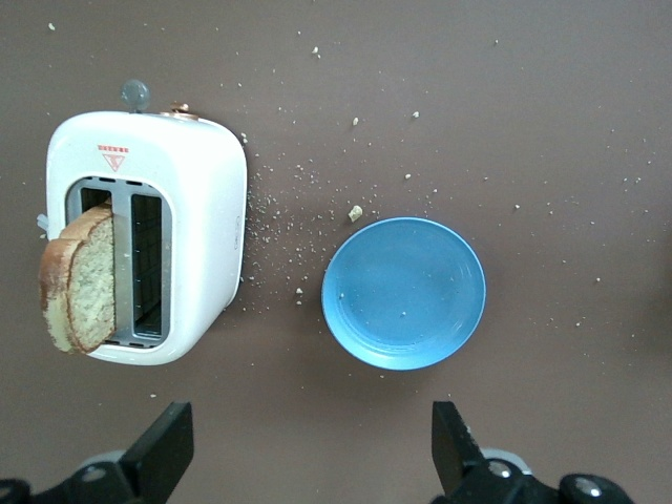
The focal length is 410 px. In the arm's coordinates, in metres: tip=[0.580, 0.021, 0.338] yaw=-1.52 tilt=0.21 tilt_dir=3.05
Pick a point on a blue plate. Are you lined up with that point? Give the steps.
Blue plate: at (404, 293)
Spot straight below the gripper: (339, 223)
Error right in the picture: about 0.081 m
Error up in the picture: about -0.088 m
Picture right, in the arm's axes = (cos(yaw), sin(yaw)) = (cos(-1.52), sin(-1.52)) = (0.051, -0.999)
Picture up, in the arm's axes = (-sin(yaw), cos(yaw)) = (0.999, 0.051)
Move = error right * picture right + error up * picture up = 0.081 * (0.051, -0.999) + (-0.088) * (0.999, 0.051) = (-0.084, -0.085) m
Goal = tip + move = (0.580, 0.021) + (-0.084, -0.085) = (0.496, -0.064) m
Distance to move = sqrt((-0.084)^2 + (-0.085)^2) = 0.120 m
Lined up (within 0.02 m)? 0.120 >= 0.02, so no
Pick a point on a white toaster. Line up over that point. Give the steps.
White toaster: at (194, 221)
Spot straight below the gripper: (339, 223)
Error right in the picture: about -0.115 m
Error up in the picture: about 0.039 m
Picture right, in the arm's axes = (cos(yaw), sin(yaw)) = (cos(-1.52), sin(-1.52)) = (0.051, -0.999)
Picture up, in the arm's axes = (-sin(yaw), cos(yaw)) = (0.999, 0.051)
Move = error right * picture right + error up * picture up = -0.115 * (0.051, -0.999) + 0.039 * (0.999, 0.051) = (0.033, 0.117) m
Goal = tip + move = (0.580, 0.021) + (0.033, 0.117) = (0.613, 0.138) m
Distance to move = sqrt(0.033^2 + 0.117^2) = 0.122 m
Lined up to begin with (within 0.02 m)? 0.122 >= 0.02, so no
